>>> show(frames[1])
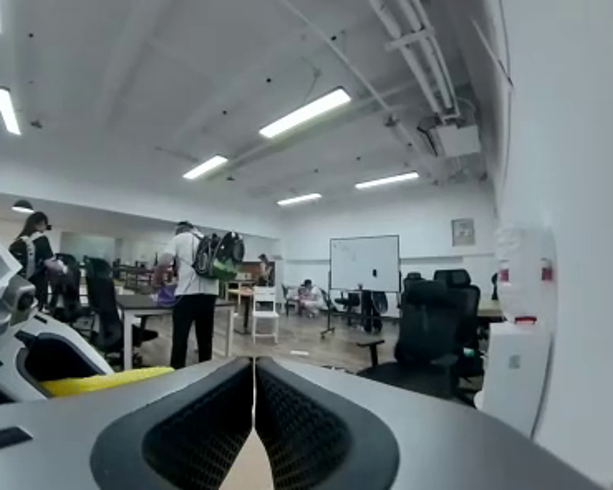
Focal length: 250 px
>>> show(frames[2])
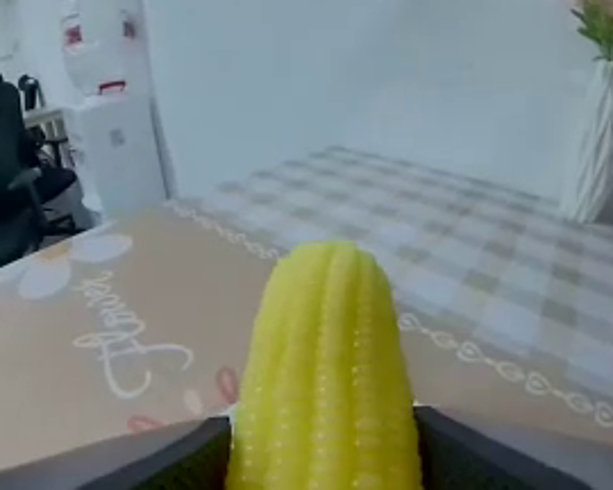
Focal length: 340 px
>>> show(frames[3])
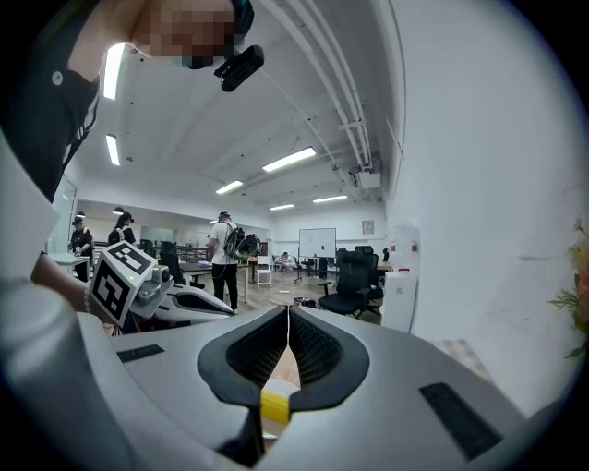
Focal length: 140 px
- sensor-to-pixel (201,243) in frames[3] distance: 395 cm
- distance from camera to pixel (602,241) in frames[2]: 38 cm
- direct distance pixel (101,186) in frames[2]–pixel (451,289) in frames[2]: 115 cm
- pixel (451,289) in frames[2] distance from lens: 31 cm
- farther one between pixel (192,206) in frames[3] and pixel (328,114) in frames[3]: Pixel (192,206) in frames[3]
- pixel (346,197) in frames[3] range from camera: 353 cm
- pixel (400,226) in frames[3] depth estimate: 99 cm
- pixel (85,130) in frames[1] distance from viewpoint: 258 cm
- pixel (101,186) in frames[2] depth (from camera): 107 cm
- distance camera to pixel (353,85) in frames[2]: 66 cm
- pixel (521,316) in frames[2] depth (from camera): 27 cm
